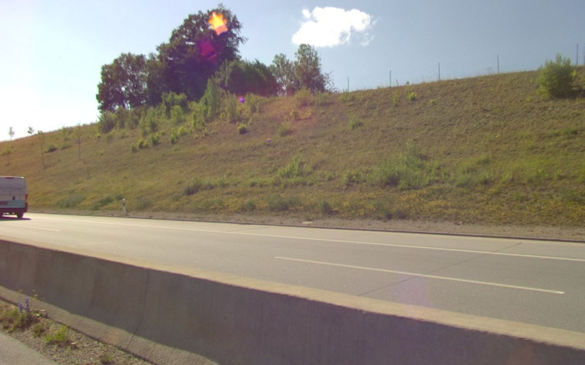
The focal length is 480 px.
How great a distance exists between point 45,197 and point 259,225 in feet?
42.9

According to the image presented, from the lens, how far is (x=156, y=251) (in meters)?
12.5

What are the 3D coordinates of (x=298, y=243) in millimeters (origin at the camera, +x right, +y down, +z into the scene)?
(180, 1711, 13658)

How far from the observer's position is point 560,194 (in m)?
17.6

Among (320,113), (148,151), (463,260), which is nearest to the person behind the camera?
(463,260)

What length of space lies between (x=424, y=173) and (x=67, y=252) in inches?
646

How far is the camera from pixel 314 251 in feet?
38.9

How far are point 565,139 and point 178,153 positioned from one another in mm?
35113

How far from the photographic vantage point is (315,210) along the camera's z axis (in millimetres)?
23351

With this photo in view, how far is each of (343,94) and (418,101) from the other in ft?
33.6

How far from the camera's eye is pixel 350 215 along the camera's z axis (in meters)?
21.5

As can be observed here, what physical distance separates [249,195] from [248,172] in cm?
495

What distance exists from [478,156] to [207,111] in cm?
4395

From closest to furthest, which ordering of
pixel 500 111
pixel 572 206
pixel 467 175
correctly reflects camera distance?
pixel 572 206 < pixel 467 175 < pixel 500 111

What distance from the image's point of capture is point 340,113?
4046 cm

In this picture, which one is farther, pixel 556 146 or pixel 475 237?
pixel 556 146

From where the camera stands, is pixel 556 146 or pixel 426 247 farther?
pixel 556 146

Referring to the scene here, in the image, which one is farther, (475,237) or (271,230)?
(271,230)

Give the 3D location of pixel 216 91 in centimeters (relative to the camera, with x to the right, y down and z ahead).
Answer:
(-1021, -1174, 6363)

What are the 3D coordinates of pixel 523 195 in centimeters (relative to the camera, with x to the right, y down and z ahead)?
(885, 48, 1827)

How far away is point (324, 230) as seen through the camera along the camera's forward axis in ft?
61.8

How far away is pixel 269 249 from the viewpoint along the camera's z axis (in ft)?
41.4

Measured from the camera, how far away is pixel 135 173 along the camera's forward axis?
148ft
